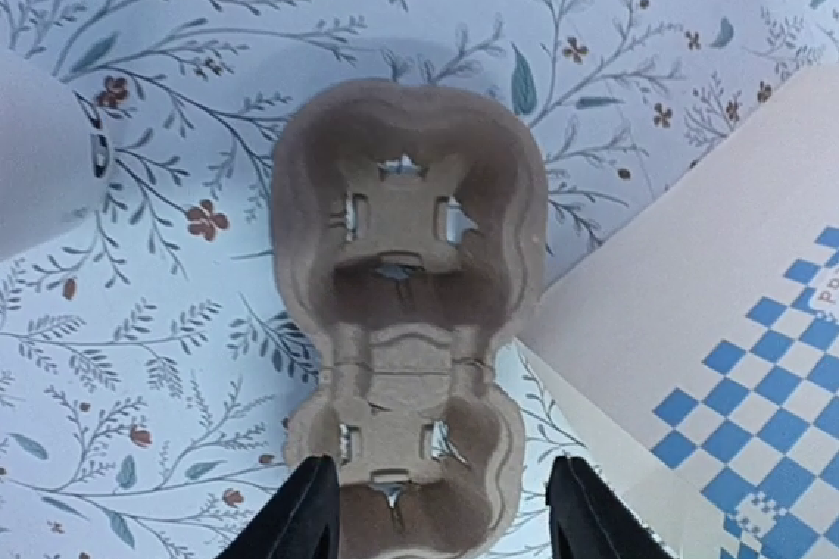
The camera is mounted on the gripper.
sideways + vertical offset from gripper axis to the brown cup carrier
I need it in inches. Answer in JSON. Count left and down as positive.
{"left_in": 0.6, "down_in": -0.2}
Advance the TCP 4 inches along its approach direction: would it remain short of the white cup? Answer in JSON.
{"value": false}
Lateral offset direction of the white cup relative to the TCP: left or right? Answer in JSON.
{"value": "left"}
Distance the end effector must still advance to draw even with the brown cup carrier in inches? Answer in JSON.
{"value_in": 5.7}
